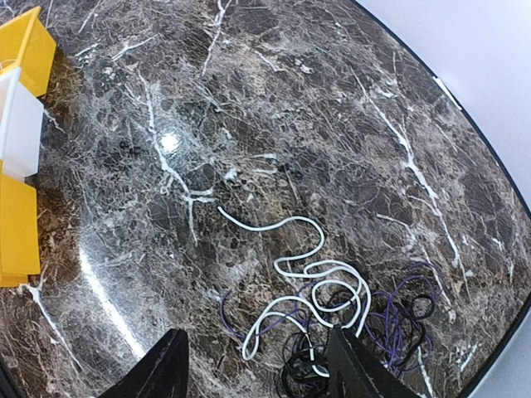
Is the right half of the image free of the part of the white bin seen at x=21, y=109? yes
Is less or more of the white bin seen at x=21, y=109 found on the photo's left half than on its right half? more
